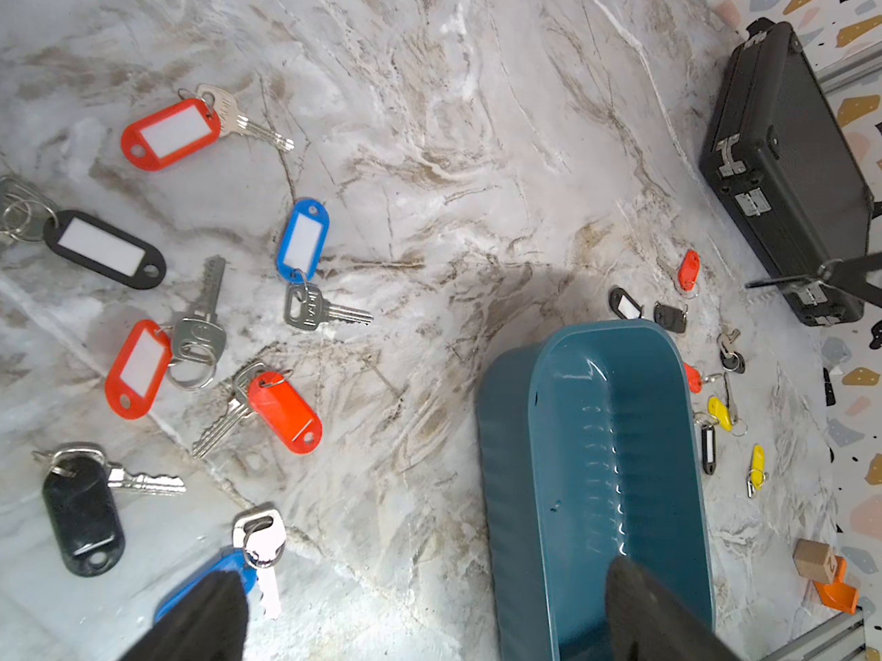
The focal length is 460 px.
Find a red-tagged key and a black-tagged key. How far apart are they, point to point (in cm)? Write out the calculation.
Red-tagged key: at (177, 131), depth ≈ 23.0 cm
Black-tagged key: at (81, 236), depth ≈ 20.5 cm
Gap in the image plane ≈ 6.1 cm
Depth gap = 23.0 - 20.5 = 2.5 cm
Distance = √(gap in the image plane² + depth gap²) = √(6.1² + 2.5²) = 6.6 cm
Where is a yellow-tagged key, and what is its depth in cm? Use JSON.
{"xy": [757, 476], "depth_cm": 51.4}
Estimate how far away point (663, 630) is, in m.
0.07
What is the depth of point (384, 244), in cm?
29.1
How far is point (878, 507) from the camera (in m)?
0.65
